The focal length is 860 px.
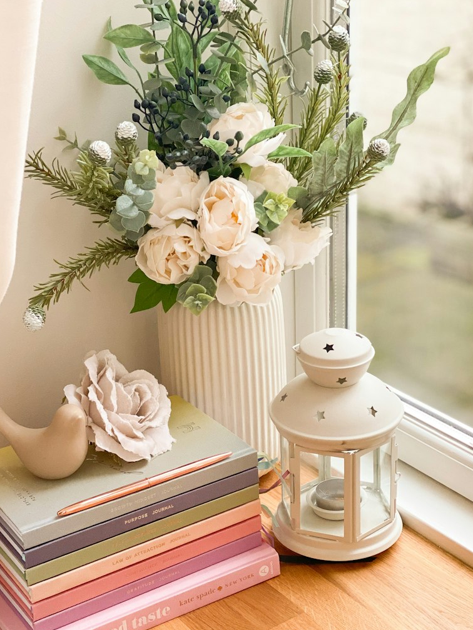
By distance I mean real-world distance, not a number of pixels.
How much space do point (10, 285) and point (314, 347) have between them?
0.41m

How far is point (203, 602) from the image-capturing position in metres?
1.01

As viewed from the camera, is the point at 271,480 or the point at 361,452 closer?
the point at 361,452

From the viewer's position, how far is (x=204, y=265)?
1045 millimetres

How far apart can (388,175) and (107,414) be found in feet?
1.80

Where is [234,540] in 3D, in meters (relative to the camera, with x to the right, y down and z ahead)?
(0.00, 0.27, 1.05)

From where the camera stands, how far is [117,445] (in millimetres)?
998

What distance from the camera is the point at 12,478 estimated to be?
101 centimetres

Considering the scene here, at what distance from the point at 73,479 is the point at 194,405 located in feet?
0.75

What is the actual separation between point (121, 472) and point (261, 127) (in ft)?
1.44

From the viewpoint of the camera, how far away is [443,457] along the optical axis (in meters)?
1.18

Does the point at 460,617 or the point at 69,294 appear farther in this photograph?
the point at 69,294

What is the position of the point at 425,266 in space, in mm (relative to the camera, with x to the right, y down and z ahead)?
(275, -71, 1261)

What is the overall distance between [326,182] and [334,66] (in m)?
0.15

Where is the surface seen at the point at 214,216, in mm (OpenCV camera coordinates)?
(-25, -112, 988)

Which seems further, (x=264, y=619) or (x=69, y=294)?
(x=69, y=294)

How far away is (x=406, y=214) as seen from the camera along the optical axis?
4.12 ft

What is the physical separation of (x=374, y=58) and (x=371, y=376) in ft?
1.54

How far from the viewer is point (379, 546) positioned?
3.49ft

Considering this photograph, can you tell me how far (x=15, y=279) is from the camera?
1.13 meters

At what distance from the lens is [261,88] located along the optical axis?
1156 millimetres
